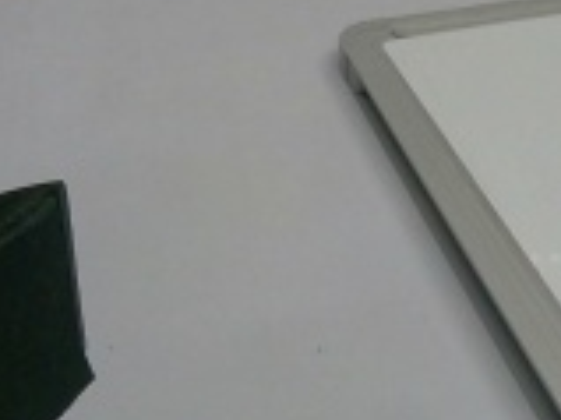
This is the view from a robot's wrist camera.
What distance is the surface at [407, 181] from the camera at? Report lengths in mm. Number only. 266
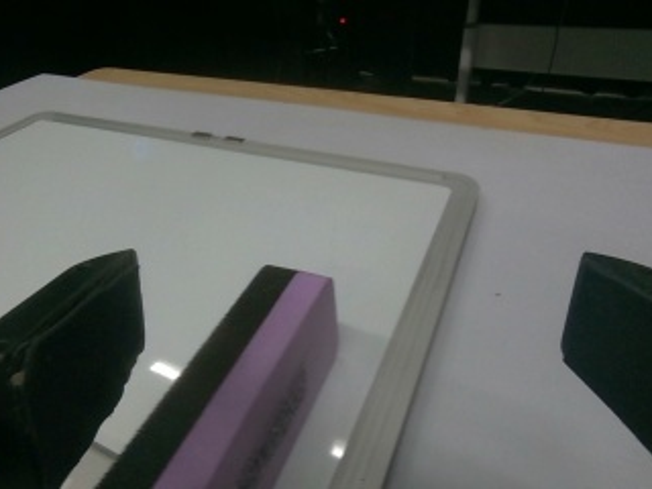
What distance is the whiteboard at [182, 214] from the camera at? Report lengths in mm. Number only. 295
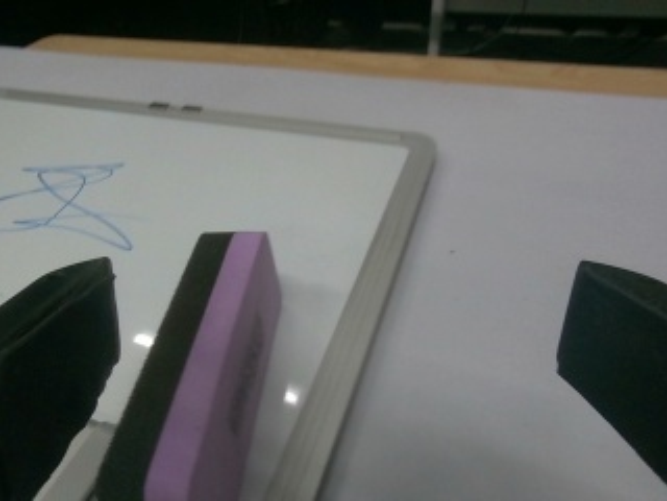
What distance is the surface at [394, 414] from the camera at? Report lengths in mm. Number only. 188
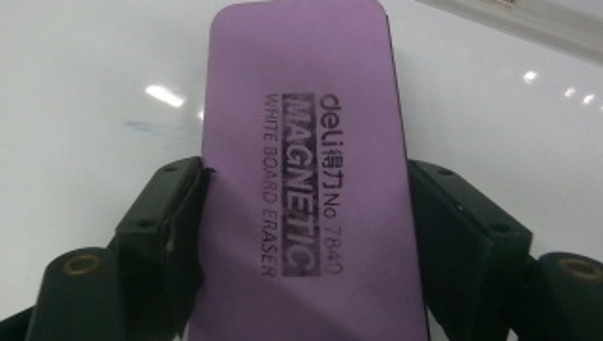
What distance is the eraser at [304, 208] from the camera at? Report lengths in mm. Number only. 84
